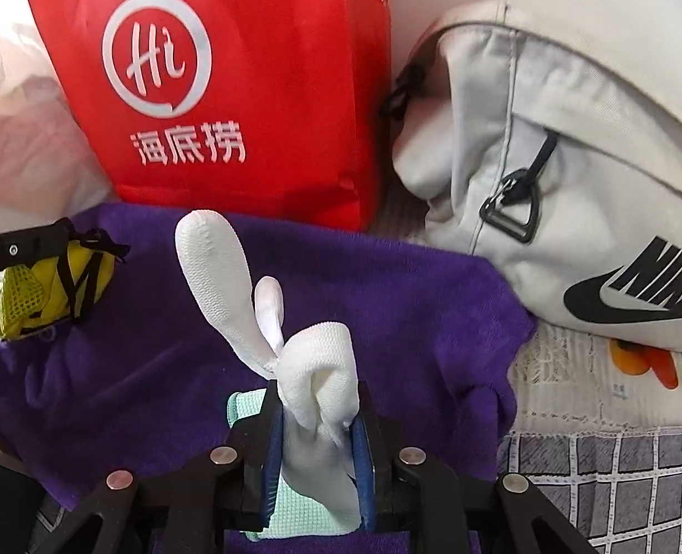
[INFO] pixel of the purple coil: Not in this picture
[INFO] pixel of the white glove: (222, 282)
[INFO] can see the grey Nike bag: Yes
[INFO] the spot at (228, 246) compared to the spot at (545, 188), nearer: spot at (228, 246)
